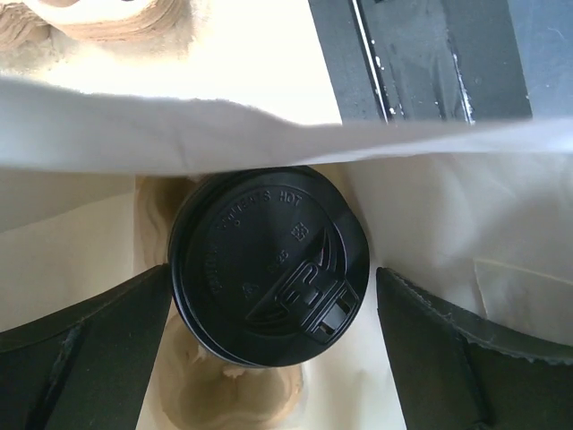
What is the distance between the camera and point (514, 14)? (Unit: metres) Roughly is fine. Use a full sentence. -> In camera coordinates, point (514, 14) has a depth of 0.28 m.
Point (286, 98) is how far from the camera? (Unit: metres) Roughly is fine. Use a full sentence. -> Point (286, 98) lies at roughly 0.30 m from the camera.
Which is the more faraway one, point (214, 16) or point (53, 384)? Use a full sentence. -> Seen from the camera, of point (214, 16) and point (53, 384) the further one is point (214, 16).
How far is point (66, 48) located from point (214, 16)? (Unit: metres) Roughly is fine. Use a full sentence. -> The direct distance between point (66, 48) and point (214, 16) works out to 0.13 m.
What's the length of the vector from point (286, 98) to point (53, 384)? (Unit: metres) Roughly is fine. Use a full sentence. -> Taking depth into account, point (286, 98) and point (53, 384) are 0.27 m apart.
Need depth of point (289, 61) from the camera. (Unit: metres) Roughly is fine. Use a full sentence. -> In camera coordinates, point (289, 61) has a depth of 0.29 m.
